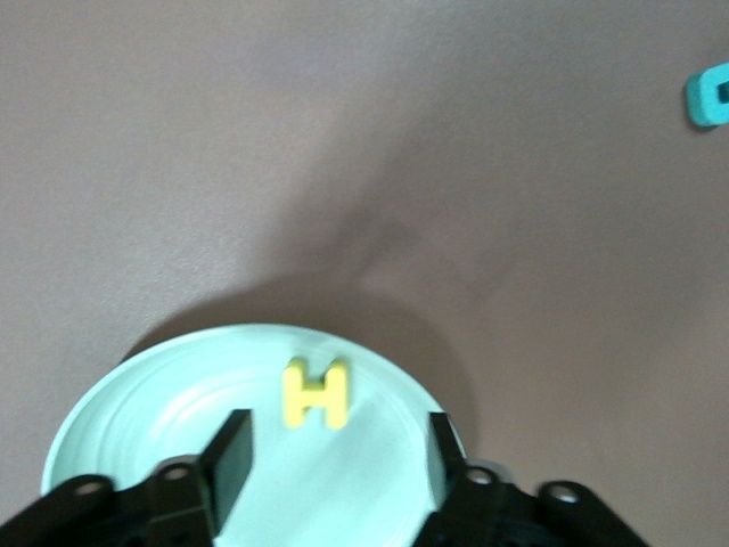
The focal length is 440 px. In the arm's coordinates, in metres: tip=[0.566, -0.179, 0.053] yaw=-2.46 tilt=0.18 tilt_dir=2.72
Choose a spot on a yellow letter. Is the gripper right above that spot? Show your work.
Yellow letter: pixel (302, 393)
Spot straight below the gripper: (338, 388)
Error right in the image ~ -0.017 m
Error up in the image ~ -0.002 m
Image right, in the arm's axes = (cos(yaw), sin(yaw)) = (cos(-2.46), sin(-2.46)) = (-0.777, -0.630)
Image up, in the arm's axes = (-sin(yaw), cos(yaw)) = (0.630, -0.777)
Move = error right * image right + error up * image up = -0.017 * (-0.777, -0.630) + (-0.002) * (0.630, -0.777) = (0.012, 0.012) m
Target = tip + move = (0.566, -0.179) + (0.012, 0.012) = (0.578, -0.167) m
Distance to move = sqrt(0.012**2 + 0.012**2) = 0.017 m
Lined up (within 0.02 m)? 0.017 < 0.02, so yes
